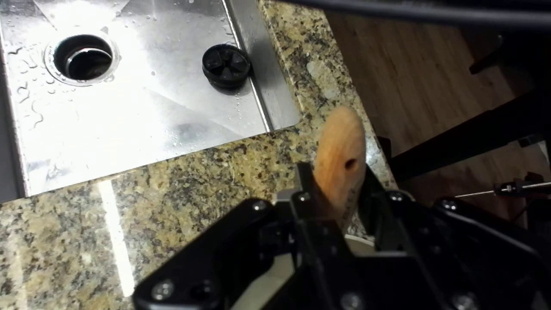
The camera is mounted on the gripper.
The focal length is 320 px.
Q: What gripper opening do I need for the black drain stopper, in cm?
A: 8.5 cm.
